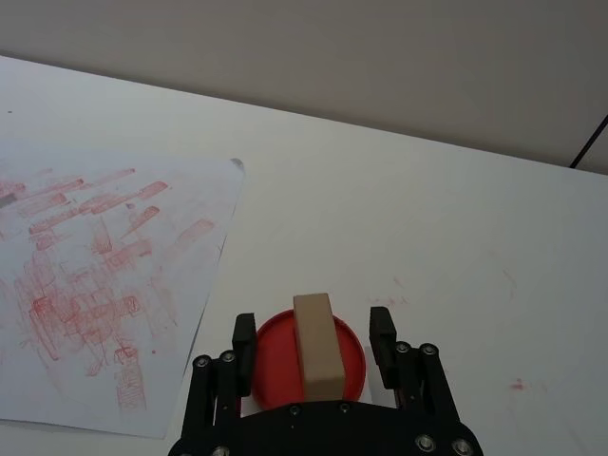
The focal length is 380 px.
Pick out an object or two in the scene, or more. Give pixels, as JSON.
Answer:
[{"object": "stamp", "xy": [317, 345]}]

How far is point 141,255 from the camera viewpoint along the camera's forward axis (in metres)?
0.249

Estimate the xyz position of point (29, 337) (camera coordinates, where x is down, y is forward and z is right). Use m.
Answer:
(0.062, 0.208, -0.153)

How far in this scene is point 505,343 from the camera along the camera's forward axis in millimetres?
220

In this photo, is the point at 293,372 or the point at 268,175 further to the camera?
the point at 268,175

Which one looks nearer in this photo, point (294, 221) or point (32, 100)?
point (294, 221)

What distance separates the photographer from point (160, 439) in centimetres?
17.9

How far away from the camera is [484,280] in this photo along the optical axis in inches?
9.83

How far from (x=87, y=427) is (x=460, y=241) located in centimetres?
25.2

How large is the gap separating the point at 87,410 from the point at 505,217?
299 mm

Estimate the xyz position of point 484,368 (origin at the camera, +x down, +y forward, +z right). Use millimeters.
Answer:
(79, 210, 103)

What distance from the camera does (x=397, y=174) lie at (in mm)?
311

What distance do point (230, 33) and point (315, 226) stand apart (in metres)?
0.209

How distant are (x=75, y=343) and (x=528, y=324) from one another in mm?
268

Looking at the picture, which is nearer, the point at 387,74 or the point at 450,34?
the point at 450,34

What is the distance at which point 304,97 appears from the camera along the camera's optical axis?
1.212ft

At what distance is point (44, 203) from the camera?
274 mm

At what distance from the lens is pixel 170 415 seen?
0.610ft
